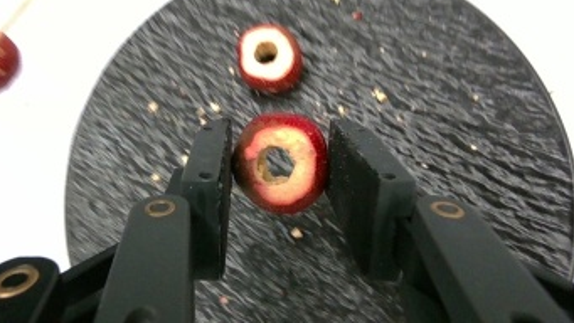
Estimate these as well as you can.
Q: To pick up the red fruit at pixel <285, 132>, how wide is it across? (Unit: millimetres)
A: 23 millimetres
